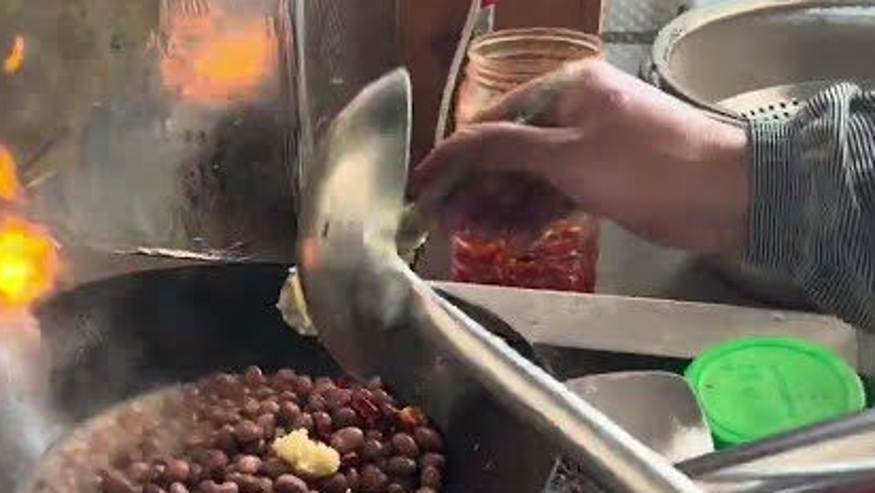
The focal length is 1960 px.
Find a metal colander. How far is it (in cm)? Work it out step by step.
Pixel: (774, 100)
Endpoints: (718, 109), (852, 86)
Apparent size = √((852 - 718)² + (109 - 86)²) = 136 px
Actual size ≈ 8.4 cm
Depth = focal length × actual size / apparent size = 1960 × 8.4 / 136 = 121.1 cm
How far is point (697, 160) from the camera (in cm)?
98.5
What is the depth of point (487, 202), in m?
1.04
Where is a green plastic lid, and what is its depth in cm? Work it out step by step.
Pixel: (771, 387)
Endpoints: (693, 389), (861, 383)
Apparent size = √((861 - 693)² + (389 - 383)²) = 168 px
Actual size ≈ 8.8 cm
Depth = focal length × actual size / apparent size = 1960 × 8.8 / 168 = 102.7 cm
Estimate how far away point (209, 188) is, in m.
1.28
